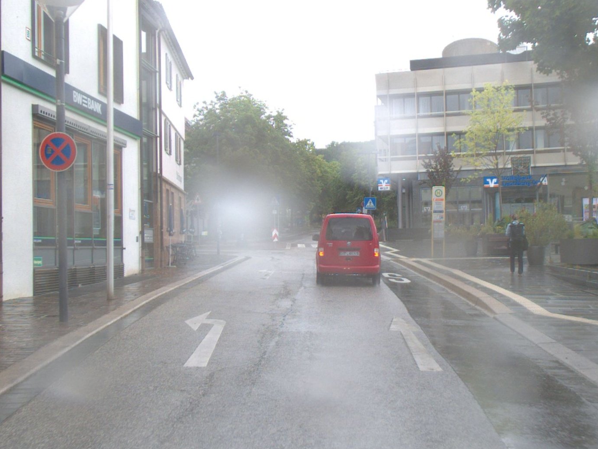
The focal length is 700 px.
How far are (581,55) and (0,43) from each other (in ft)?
35.5

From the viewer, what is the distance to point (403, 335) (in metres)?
9.93

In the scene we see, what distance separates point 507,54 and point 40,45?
1113 centimetres

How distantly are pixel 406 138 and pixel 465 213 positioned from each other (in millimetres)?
10437

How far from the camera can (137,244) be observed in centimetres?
2176

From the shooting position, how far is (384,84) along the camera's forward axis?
207ft

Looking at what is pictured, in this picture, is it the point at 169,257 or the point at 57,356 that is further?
the point at 169,257

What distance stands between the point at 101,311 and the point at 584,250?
13490mm

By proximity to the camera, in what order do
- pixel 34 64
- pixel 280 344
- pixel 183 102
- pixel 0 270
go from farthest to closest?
pixel 183 102 → pixel 34 64 → pixel 0 270 → pixel 280 344

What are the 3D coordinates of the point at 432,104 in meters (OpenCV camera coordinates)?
(12.82, -10.90, 66.66)

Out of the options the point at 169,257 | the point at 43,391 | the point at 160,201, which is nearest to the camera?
the point at 43,391

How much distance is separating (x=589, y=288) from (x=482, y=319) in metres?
4.66

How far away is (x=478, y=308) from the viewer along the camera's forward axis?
14.4m

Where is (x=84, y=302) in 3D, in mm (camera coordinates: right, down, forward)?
(-4130, 1424, 13687)

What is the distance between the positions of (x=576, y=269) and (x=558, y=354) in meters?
10.7

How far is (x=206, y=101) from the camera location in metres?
61.2

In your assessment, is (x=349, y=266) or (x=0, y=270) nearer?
(x=0, y=270)

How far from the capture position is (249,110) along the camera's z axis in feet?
204

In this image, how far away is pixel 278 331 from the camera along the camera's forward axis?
1020 cm

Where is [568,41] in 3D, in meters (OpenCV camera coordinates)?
(3.60, -2.33, 9.23)

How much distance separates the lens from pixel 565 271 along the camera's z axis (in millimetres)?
19099

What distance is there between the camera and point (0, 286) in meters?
13.9

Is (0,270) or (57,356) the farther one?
(0,270)
